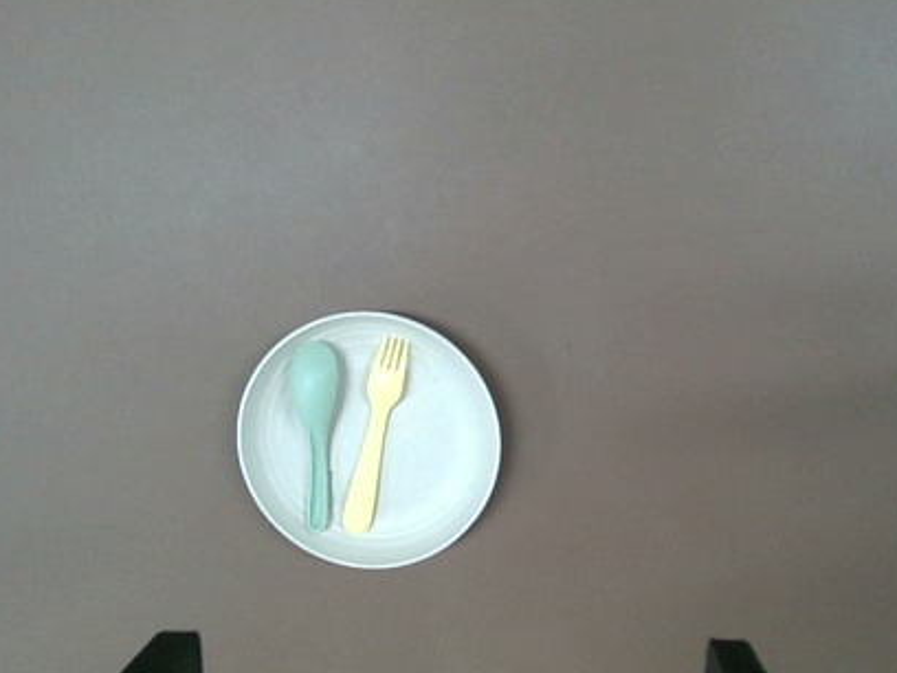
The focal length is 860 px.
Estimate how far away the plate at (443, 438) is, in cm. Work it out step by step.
Real size ≈ 19.9 cm
Edges: (238, 440), (500, 440)
Size in the image = 500 - 238 = 262 px
Distance = focal length * real size / size in the image = 860 * 19.9 / 262 = 65.3 cm
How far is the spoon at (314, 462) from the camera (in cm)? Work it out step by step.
Real size ≈ 14.8 cm
Edges: (314, 341), (314, 528)
Size in the image = 528 - 341 = 187 px
Distance = focal length * real size / size in the image = 860 * 14.8 / 187 = 68.1 cm
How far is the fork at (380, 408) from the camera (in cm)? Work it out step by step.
Real size ≈ 15.6 cm
Edges: (359, 530), (394, 335)
Size in the image = sqrt((394 - 359)^2 + (530 - 335)^2) = 198 px
Distance = focal length * real size / size in the image = 860 * 15.6 / 198 = 67.8 cm
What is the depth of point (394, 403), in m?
0.645
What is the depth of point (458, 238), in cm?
63.2
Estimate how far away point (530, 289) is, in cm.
63.6
